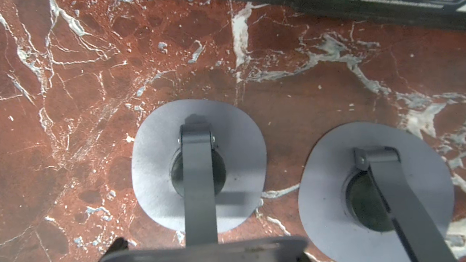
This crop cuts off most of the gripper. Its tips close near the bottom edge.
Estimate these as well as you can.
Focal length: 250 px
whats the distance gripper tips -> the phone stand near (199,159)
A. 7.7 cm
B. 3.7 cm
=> B. 3.7 cm
